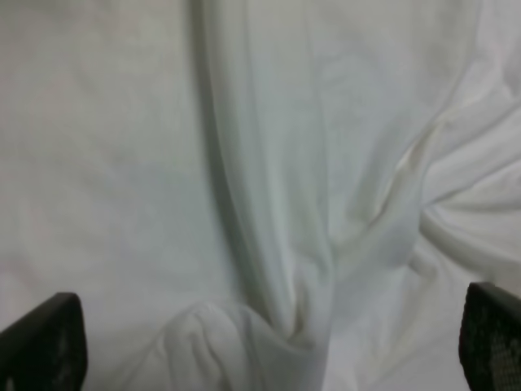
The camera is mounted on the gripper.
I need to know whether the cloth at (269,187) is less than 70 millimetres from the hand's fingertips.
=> no
